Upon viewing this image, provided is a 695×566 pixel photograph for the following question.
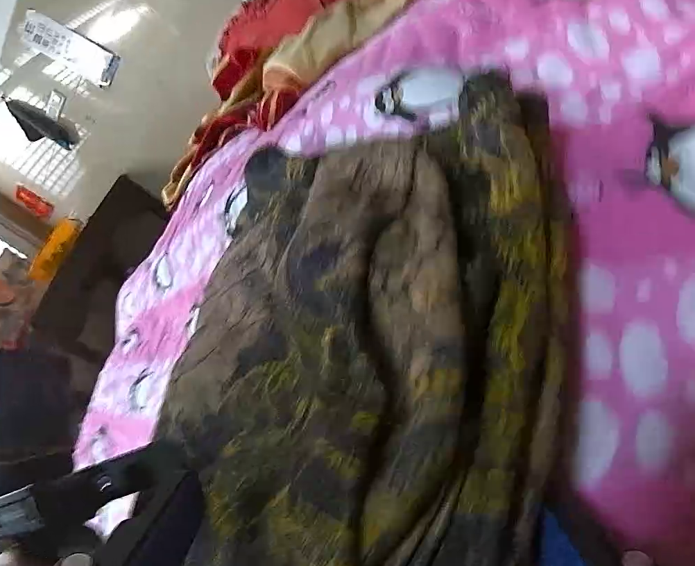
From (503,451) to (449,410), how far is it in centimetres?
1.5

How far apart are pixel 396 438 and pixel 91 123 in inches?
78.46

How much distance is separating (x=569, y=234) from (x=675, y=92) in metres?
0.073

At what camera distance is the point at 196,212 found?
41.7 cm

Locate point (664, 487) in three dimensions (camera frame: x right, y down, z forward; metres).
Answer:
(0.078, 0.046, 0.073)

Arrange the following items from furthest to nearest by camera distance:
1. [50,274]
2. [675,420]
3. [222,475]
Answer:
[50,274] > [222,475] > [675,420]

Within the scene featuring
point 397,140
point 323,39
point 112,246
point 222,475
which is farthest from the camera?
point 112,246

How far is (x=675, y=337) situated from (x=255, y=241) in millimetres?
206

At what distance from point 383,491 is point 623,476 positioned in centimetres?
6.3

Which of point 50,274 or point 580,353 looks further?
point 50,274

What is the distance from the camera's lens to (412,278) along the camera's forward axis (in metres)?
0.113

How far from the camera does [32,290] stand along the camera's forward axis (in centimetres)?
173.9

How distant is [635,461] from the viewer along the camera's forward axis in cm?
8.4

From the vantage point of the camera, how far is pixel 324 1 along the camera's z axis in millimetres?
642

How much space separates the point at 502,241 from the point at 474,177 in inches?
1.04

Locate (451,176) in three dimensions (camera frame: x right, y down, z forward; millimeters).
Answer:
(34, -36, 136)

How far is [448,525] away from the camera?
8.0 cm

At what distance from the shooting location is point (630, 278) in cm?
10.6

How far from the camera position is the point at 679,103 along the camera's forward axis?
4.06 inches

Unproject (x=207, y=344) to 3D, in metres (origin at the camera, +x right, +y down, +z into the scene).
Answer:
(-0.076, 0.031, 0.221)

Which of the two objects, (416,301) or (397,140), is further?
(397,140)

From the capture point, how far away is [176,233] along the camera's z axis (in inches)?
18.16

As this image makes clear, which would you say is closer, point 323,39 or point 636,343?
point 636,343
